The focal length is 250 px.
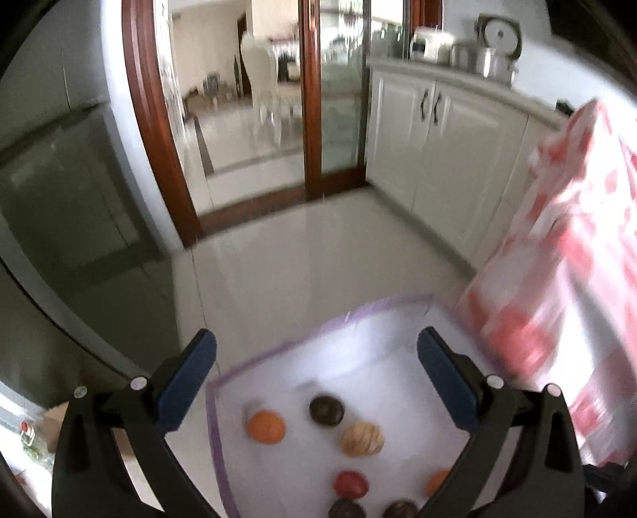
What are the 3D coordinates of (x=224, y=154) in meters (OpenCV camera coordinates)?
(-0.878, -1.024, 2.046)

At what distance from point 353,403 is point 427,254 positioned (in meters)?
0.964

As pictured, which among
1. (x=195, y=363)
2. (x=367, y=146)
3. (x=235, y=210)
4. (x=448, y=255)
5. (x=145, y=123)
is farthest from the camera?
(x=235, y=210)

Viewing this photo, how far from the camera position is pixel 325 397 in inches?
9.93

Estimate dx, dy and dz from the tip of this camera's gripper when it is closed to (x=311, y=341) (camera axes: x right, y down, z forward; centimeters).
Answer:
(-0.5, 4.2, 10.0)

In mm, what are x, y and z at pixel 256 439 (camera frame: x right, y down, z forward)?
(-69, 201, 219)

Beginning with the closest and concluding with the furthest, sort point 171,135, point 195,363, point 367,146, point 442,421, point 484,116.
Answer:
point 195,363 < point 442,421 < point 484,116 < point 171,135 < point 367,146

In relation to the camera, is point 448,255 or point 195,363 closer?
point 195,363

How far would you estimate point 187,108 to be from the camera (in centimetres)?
316.1

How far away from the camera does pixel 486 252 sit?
0.760m

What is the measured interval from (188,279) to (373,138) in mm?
1157

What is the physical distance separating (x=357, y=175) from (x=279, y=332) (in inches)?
41.36

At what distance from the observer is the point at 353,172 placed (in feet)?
4.641

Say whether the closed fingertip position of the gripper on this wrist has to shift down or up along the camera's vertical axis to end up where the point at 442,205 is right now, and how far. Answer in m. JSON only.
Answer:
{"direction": "up", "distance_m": 0.268}

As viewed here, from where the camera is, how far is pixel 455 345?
0.212 meters

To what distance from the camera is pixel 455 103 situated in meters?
0.614

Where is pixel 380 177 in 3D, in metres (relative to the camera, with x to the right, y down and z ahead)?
(0.334, -0.453, 1.223)

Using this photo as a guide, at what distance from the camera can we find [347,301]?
0.933 m

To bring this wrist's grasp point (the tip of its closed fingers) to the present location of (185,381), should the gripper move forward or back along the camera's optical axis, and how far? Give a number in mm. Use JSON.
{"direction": "back", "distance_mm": 55}

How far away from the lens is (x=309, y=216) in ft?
4.287

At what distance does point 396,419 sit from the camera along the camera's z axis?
241 millimetres

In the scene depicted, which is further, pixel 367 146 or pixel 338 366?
pixel 367 146

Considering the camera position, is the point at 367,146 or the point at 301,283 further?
the point at 367,146

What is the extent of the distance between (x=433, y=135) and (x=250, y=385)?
98.3 cm

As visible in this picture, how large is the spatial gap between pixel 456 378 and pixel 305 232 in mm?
1166

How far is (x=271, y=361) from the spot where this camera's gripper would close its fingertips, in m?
0.121

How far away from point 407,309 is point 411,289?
769 mm
